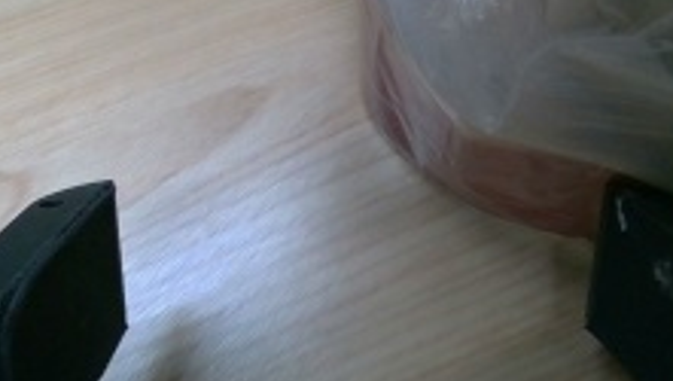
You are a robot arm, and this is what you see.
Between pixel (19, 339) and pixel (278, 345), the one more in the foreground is pixel (19, 339).
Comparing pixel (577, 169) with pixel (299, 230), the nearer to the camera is pixel (577, 169).
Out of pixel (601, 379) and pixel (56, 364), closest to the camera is pixel (56, 364).
